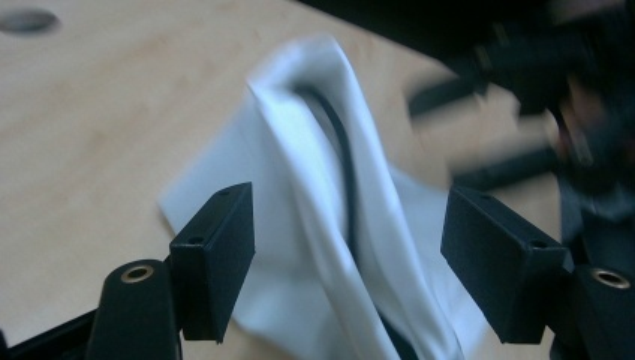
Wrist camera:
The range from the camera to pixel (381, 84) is 35.0 cm.
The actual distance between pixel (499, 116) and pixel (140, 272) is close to 38.1 cm.
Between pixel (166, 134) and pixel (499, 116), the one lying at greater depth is pixel (499, 116).
